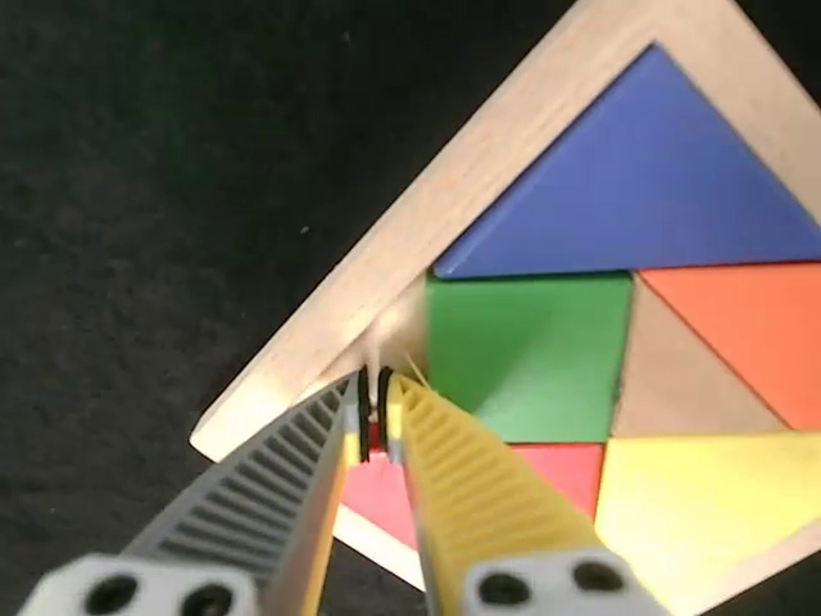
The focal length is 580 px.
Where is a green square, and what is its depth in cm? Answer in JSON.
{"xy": [526, 353], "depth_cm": 12.5}
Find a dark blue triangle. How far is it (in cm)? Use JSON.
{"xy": [642, 180], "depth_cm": 10.6}
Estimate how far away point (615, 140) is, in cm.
10.3
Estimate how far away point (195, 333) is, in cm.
13.2
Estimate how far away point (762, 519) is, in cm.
14.5
